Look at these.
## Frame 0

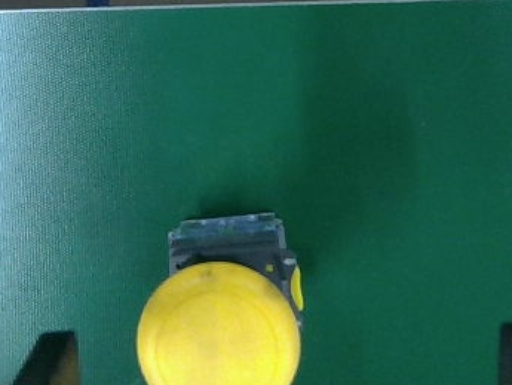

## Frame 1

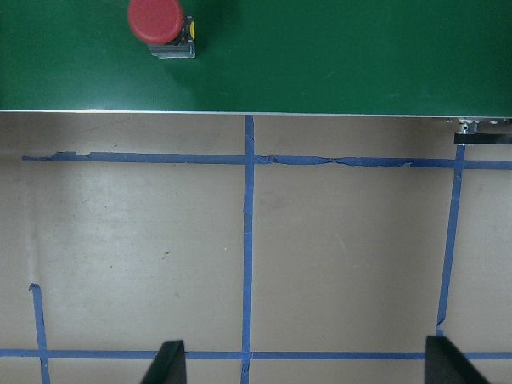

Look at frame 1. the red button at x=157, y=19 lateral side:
left
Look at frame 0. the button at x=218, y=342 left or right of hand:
left
